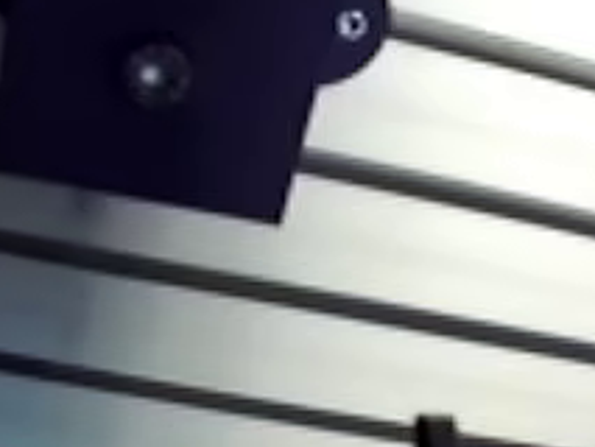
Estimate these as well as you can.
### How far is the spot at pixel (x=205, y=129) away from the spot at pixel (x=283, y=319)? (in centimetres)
12.5 centimetres.

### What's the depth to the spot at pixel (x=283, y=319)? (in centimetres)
36.4 centimetres.

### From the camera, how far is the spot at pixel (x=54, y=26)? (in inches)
9.4 inches.

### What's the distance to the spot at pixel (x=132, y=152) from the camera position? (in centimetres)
25.6 centimetres.

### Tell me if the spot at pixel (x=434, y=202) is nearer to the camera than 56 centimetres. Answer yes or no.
Yes.

